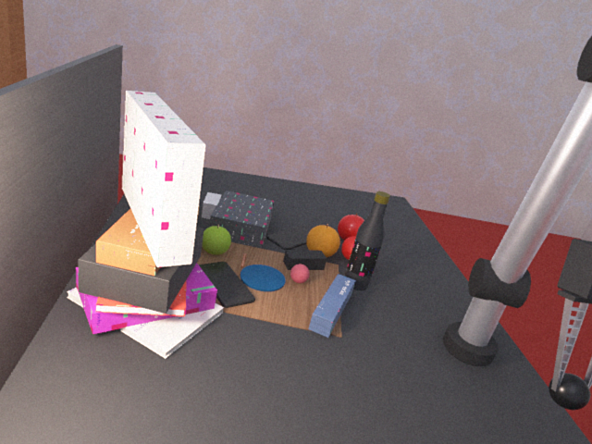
1. Tell me if point 579,100 is farther away than the ball at pixel 300,273. Answer yes or no.
no
2. What depth does the camera see the phone at pixel 290,237 at?
122.5 cm
3. How much distance separates the camera from the box at pixel 243,217?
114.8 cm
4. Straight-line distance, the coaster at pixel 263,277 to point 523,342?
195.6 cm
5. How far away does the coaster at pixel 263,277 sit from the point where this was shot?
102.4 cm
6. What's the depth of point 523,342 in this frame?
245.3 cm
